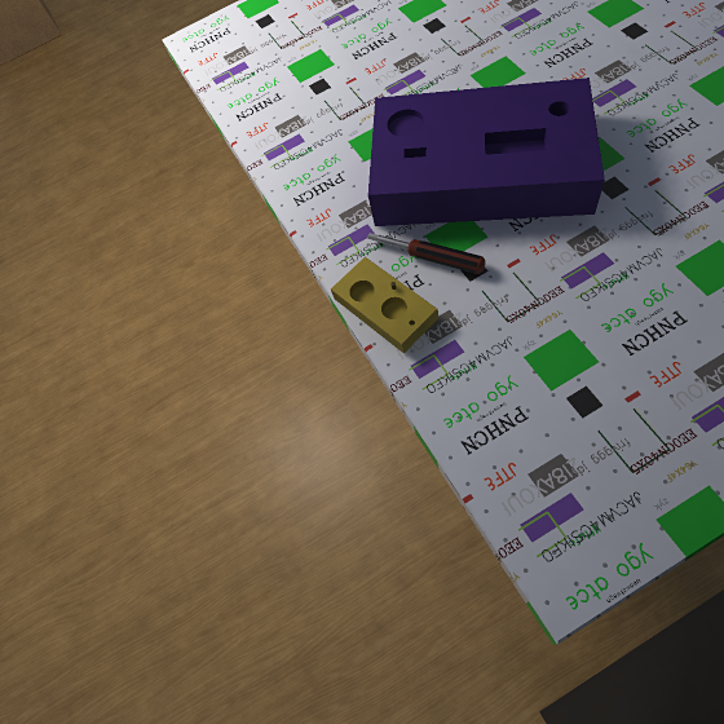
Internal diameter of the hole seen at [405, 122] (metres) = 0.04
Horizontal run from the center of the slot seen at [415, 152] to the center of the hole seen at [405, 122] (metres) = 0.04
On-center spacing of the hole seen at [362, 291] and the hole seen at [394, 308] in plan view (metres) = 0.04
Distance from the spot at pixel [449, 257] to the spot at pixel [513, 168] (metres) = 0.10
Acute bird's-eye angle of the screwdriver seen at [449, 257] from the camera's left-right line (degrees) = 24
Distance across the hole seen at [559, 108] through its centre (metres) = 0.02
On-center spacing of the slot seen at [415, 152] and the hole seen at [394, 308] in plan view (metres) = 0.16
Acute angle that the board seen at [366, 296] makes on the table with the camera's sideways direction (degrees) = 45
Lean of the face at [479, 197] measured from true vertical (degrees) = 0
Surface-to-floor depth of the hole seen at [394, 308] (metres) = 0.01
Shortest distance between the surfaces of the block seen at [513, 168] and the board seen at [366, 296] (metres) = 0.05
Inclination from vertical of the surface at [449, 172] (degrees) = 90
